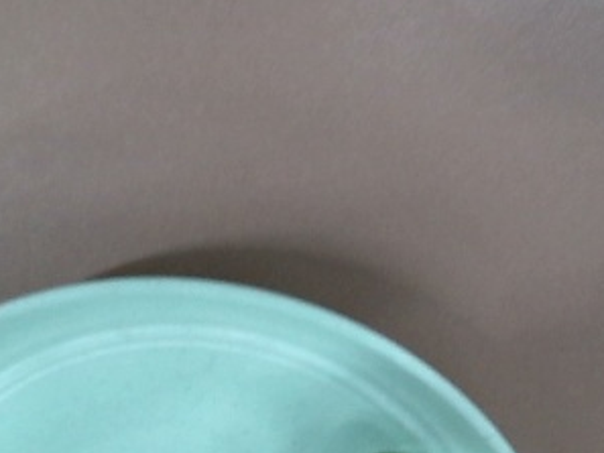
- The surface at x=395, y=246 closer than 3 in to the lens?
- no
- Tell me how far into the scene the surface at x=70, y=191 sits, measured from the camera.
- 8.0 in
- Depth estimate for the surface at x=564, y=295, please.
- 7.9 in
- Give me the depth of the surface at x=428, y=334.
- 8.0 in
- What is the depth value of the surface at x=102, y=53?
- 7.8 in
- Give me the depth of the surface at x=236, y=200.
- 7.9 in
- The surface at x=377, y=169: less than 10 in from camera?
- yes
